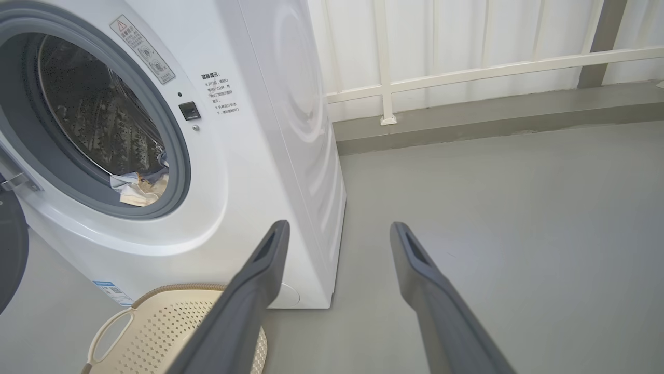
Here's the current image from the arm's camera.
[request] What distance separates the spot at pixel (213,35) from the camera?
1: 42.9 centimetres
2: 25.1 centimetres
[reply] 2: 25.1 centimetres
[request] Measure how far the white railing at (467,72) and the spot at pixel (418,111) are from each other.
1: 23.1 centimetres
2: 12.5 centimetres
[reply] 1: 23.1 centimetres
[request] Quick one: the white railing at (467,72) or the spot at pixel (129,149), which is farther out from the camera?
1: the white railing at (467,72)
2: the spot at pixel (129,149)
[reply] 1: the white railing at (467,72)
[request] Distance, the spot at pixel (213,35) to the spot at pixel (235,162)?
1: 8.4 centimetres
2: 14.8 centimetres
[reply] 2: 14.8 centimetres
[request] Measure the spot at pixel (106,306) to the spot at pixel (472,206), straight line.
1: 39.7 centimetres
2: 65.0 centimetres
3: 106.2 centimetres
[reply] 3: 106.2 centimetres
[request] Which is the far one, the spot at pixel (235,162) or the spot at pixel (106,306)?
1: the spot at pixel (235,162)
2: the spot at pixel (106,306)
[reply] 2: the spot at pixel (106,306)
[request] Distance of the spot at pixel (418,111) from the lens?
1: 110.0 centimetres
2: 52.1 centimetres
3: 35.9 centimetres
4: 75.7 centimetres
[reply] 1: 110.0 centimetres
